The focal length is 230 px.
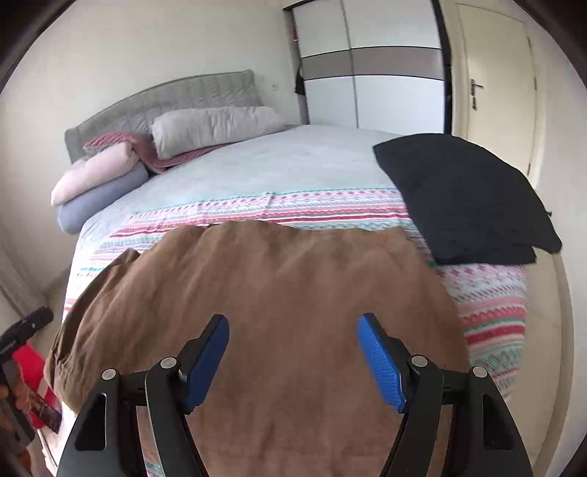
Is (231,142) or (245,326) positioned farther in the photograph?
(231,142)

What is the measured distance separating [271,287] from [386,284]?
0.451ft

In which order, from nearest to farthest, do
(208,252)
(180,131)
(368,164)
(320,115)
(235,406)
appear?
(235,406) → (208,252) → (368,164) → (180,131) → (320,115)

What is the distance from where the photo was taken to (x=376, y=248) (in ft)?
0.98

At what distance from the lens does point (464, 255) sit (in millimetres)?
294

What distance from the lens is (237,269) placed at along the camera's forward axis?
301mm

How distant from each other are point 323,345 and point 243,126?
152.9 centimetres

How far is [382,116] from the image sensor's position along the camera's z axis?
1.81 metres

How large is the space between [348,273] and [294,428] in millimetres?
186

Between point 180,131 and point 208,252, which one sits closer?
point 208,252

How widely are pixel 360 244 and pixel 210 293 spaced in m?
0.21

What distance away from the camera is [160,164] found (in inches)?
44.98

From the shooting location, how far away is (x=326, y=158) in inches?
33.36

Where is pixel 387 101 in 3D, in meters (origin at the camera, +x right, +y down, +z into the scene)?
(0.909, -1.485, 1.668)

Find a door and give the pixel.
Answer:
[495,81]

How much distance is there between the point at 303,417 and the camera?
0.15 m

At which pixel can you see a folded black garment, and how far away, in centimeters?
(462, 198), 34.5 centimeters

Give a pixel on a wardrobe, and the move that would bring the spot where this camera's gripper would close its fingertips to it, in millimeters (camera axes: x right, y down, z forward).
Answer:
(371, 84), offset (764, -1723, 1539)

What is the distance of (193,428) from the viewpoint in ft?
0.47

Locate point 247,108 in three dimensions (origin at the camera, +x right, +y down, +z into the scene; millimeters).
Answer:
(-336, -1057, 1356)
